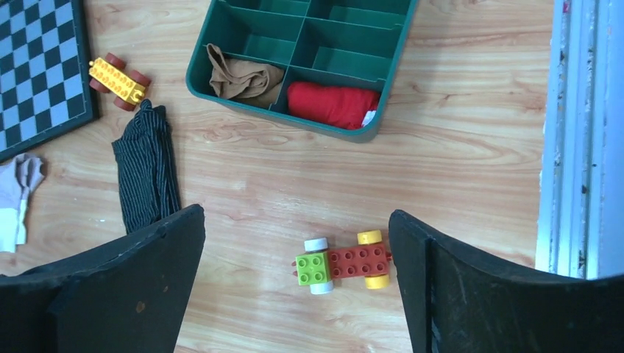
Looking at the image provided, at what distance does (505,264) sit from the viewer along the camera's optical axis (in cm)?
7.9

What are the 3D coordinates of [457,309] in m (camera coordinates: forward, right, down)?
(0.079, 0.037, 0.034)

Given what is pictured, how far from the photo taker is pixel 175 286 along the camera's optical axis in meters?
0.113

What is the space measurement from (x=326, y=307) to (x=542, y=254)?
242 mm

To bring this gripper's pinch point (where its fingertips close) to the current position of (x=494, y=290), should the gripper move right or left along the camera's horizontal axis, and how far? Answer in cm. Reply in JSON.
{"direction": "right", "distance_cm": 4.3}

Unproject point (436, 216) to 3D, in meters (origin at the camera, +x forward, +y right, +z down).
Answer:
(0.357, 0.145, 0.048)

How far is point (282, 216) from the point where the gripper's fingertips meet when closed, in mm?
263

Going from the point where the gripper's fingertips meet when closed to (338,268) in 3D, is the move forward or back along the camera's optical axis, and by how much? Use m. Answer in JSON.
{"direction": "forward", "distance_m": 0.202}

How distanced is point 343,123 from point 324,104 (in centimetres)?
3.2

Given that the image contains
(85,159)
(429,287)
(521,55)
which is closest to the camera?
(429,287)

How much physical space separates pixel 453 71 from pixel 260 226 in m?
0.306

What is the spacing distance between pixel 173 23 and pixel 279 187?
328 millimetres

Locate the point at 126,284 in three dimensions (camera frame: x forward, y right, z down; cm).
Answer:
(8.4, -4.9, 2.9)

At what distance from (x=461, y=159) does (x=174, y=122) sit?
39.9 centimetres

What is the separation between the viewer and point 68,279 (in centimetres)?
6.8

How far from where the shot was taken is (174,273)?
11.3 cm

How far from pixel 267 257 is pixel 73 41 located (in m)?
0.496

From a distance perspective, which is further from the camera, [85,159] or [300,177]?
[85,159]

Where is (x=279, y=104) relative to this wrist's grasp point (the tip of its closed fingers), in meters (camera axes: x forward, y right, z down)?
(0.212, -0.027, -0.098)

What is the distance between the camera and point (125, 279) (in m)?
0.083

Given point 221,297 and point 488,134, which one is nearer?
point 488,134

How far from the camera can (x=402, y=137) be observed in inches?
14.96

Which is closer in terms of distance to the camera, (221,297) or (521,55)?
(521,55)

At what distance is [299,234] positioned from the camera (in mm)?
398

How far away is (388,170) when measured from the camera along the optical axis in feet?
1.243

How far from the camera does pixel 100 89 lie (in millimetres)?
504

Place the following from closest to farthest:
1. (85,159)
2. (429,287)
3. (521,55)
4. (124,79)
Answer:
(429,287), (521,55), (124,79), (85,159)
